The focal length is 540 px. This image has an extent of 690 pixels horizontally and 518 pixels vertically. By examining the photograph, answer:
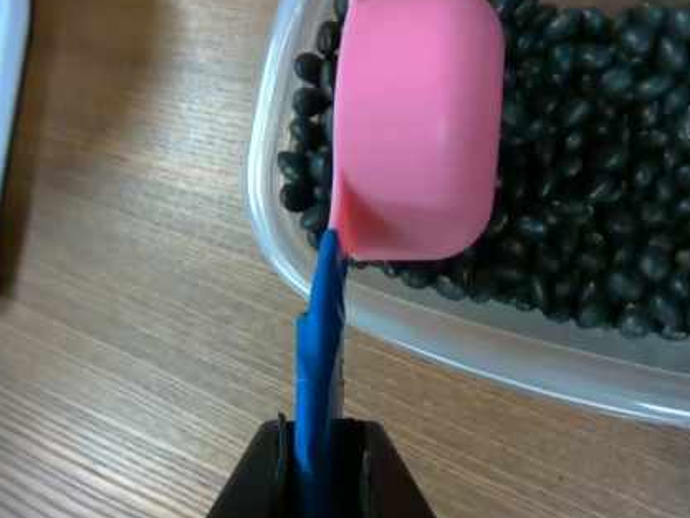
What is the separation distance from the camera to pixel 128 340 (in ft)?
0.83

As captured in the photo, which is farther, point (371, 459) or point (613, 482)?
point (613, 482)

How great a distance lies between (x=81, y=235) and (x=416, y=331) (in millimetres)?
194

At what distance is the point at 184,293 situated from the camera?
0.796ft

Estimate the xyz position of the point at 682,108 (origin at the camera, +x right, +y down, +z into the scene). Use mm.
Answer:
(94, -42, 152)

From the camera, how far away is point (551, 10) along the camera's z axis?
0.16 metres

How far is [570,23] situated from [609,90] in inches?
0.88

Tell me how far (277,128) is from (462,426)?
0.430 ft

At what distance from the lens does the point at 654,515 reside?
0.611 ft

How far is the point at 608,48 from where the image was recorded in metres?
0.16

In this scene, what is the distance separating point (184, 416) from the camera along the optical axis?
244 millimetres

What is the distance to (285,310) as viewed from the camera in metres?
0.23

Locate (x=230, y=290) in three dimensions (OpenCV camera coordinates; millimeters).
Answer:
(-51, 14, 235)

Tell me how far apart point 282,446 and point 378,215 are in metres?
0.06

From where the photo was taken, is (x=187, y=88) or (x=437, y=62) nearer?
(x=437, y=62)

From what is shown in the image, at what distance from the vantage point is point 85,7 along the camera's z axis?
25.7 centimetres

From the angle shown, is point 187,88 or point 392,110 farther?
point 187,88

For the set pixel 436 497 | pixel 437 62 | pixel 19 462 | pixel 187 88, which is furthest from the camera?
pixel 19 462

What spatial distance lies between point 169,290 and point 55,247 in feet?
0.24

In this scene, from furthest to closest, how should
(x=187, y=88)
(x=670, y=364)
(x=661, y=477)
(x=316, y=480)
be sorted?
(x=187, y=88) → (x=661, y=477) → (x=670, y=364) → (x=316, y=480)

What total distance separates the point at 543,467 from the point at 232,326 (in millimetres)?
135

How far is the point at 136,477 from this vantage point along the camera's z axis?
25.3cm

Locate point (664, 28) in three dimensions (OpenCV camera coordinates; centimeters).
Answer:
(8.8, -6.3, 14.8)
